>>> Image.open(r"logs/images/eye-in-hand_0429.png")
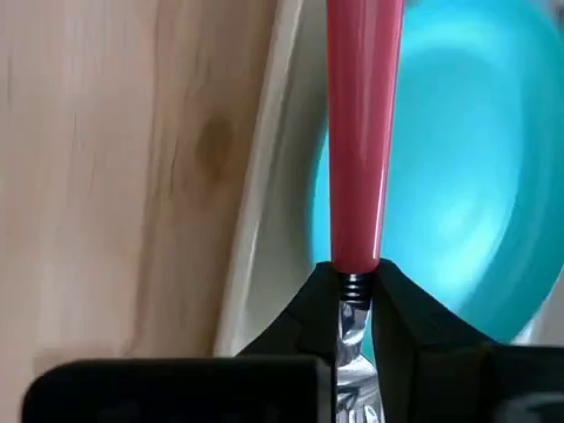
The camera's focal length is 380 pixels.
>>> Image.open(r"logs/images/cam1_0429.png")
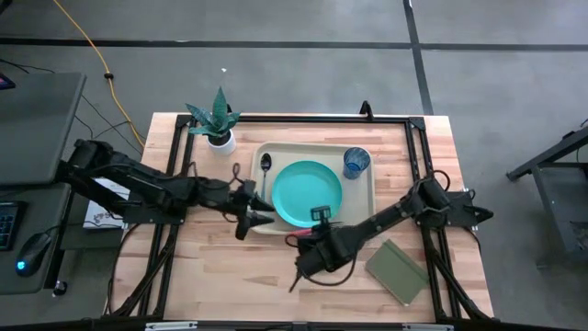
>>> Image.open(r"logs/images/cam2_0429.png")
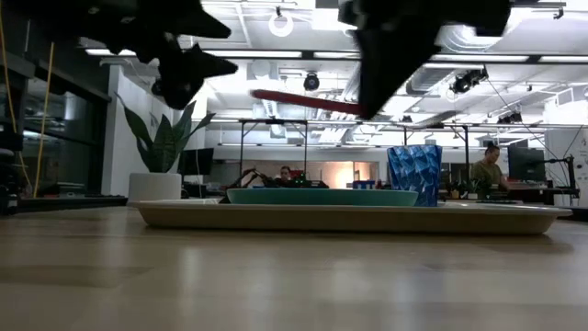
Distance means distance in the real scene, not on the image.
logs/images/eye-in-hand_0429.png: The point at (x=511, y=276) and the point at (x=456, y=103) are 15.3 cm apart.
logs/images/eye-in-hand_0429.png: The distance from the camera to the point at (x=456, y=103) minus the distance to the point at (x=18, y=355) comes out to 7.6 cm.
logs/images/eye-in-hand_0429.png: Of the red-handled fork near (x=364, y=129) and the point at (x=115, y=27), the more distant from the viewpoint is the point at (x=115, y=27).
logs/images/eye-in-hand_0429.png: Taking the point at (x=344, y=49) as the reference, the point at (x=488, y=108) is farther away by 18.1 cm.
